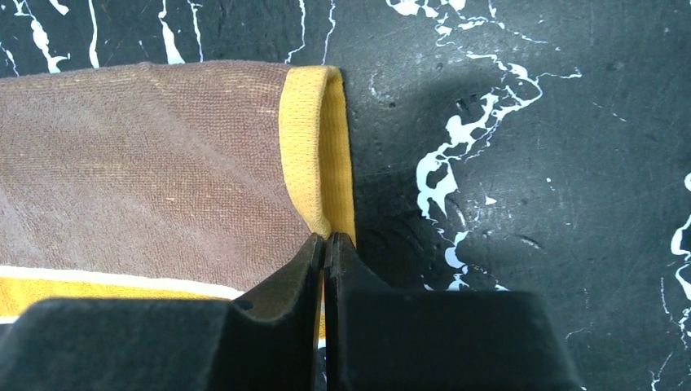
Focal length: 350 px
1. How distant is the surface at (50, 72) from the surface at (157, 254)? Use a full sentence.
The direct distance between the surface at (157, 254) and the surface at (50, 72) works out to 4.1 inches.
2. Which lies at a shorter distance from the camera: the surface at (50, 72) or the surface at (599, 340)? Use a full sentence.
Of the surface at (599, 340) and the surface at (50, 72), the one nearer the lens is the surface at (599, 340).
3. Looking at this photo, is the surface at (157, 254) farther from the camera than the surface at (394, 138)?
Yes
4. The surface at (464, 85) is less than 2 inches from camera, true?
No
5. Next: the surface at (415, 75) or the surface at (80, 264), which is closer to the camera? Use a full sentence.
Of the two, the surface at (415, 75) and the surface at (80, 264), the one nearest the camera is the surface at (415, 75).
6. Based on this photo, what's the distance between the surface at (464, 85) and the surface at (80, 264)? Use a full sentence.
Taking depth into account, the surface at (464, 85) and the surface at (80, 264) are 8.9 inches apart.
